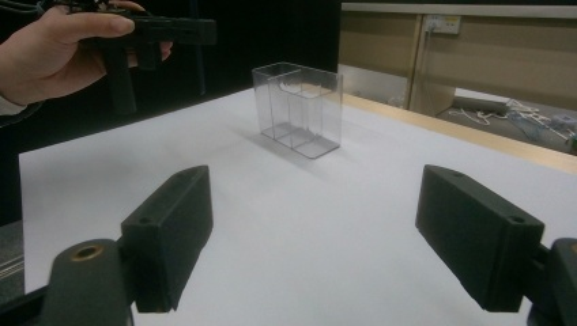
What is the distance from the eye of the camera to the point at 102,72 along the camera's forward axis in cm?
33.1

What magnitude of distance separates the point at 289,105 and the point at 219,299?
250 millimetres

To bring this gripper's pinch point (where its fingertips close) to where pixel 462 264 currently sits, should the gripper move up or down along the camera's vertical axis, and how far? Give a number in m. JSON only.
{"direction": "down", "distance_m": 0.020}

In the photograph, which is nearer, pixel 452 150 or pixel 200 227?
pixel 200 227

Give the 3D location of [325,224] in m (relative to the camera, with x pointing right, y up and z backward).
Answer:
(0.039, -0.061, -0.296)

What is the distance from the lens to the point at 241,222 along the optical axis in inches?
12.03

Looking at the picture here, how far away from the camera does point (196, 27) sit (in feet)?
1.00

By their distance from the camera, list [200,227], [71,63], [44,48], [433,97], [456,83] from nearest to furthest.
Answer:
[200,227] → [44,48] → [71,63] → [456,83] → [433,97]

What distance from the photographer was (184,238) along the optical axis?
3.13 inches

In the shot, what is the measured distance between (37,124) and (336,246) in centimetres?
103.0

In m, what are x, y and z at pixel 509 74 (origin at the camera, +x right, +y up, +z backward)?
(1.089, 0.442, -1.435)

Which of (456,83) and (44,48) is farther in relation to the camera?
(456,83)

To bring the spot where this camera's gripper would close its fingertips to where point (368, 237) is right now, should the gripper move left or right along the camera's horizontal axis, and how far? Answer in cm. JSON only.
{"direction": "right", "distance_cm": 6.7}

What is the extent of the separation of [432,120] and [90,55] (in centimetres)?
52.5

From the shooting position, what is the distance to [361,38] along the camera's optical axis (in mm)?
1925

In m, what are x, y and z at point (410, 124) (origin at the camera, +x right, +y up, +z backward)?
(0.198, 0.064, -0.475)

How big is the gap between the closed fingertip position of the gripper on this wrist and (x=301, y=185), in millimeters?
242

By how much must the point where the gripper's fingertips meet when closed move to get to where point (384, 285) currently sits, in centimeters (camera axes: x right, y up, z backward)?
(6.8, -8.9, -12.2)

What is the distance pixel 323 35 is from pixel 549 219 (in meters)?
1.28

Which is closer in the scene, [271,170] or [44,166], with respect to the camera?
[271,170]

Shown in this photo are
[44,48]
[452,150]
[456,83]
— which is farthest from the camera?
[456,83]

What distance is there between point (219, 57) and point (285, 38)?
0.32 meters

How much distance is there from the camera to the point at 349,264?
25.5 cm

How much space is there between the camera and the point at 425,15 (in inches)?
62.12

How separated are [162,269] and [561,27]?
69.31 inches

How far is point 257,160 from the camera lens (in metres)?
0.41

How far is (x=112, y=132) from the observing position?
51.3 centimetres
